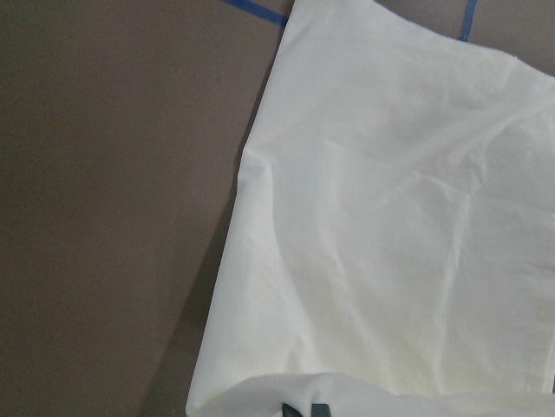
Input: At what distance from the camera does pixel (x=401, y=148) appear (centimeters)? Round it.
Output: around 35 cm
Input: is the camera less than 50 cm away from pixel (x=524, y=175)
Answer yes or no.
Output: yes
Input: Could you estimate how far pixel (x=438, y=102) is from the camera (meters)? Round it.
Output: around 0.36 m
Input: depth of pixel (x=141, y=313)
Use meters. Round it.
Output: around 0.29 m
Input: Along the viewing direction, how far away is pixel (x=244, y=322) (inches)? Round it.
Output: around 12 in
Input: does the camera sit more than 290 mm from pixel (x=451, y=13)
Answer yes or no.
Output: yes
